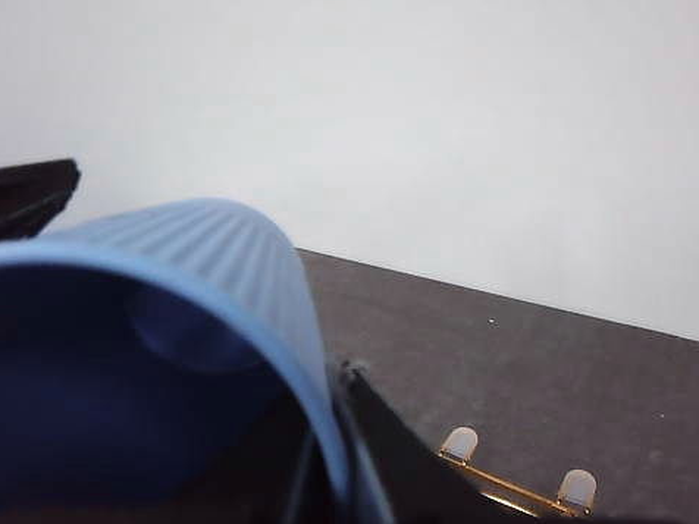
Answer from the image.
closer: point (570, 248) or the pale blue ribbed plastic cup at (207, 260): the pale blue ribbed plastic cup at (207, 260)
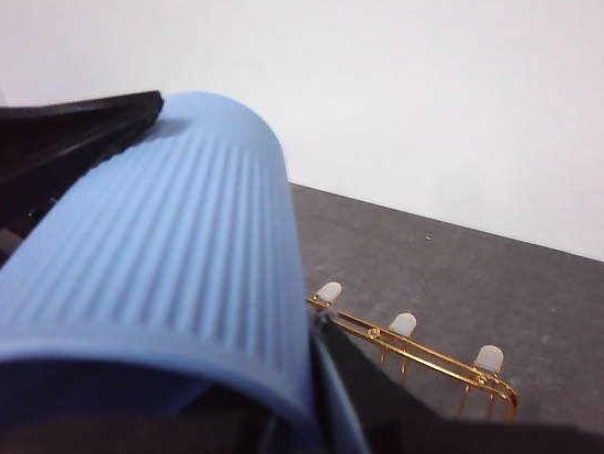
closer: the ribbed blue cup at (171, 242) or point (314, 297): the ribbed blue cup at (171, 242)
